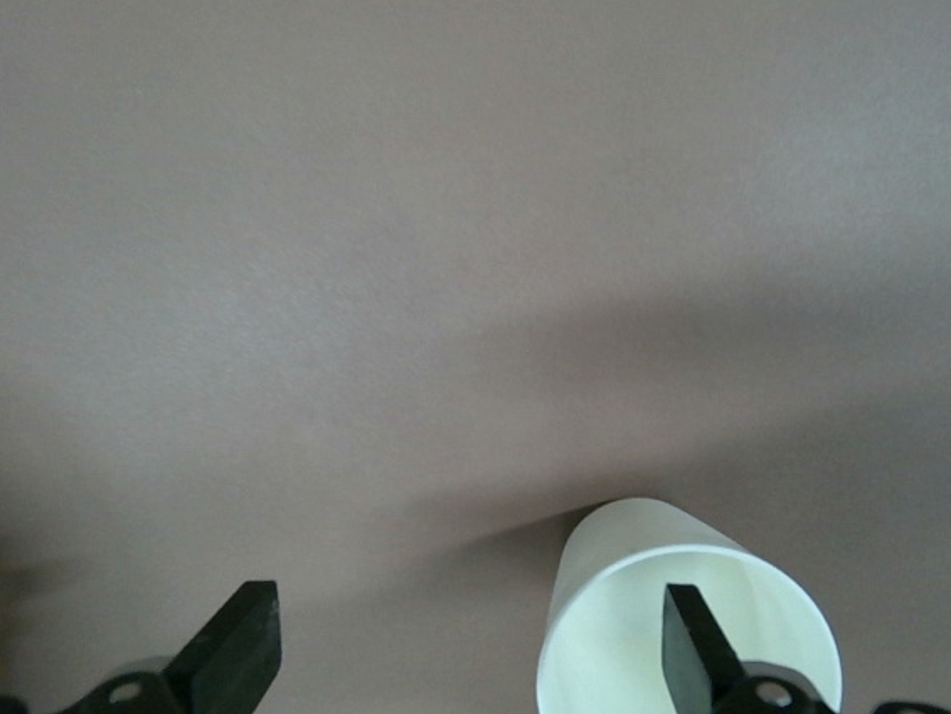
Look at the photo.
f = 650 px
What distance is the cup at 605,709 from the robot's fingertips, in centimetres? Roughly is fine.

7 centimetres in a straight line.

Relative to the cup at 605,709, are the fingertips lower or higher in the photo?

In the photo, the fingertips appear higher than the cup at 605,709.

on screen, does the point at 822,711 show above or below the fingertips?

In the photo, the point at 822,711 is below the fingertips.

